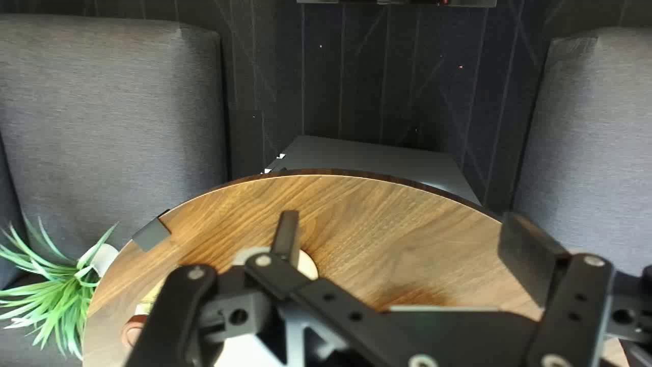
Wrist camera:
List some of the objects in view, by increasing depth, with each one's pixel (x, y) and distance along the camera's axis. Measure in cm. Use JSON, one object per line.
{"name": "gray armchair", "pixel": [586, 177], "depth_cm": 102.8}
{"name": "gray armchair", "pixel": [104, 123], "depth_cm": 111.8}
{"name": "green potted plant", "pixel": [58, 305], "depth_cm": 116.9}

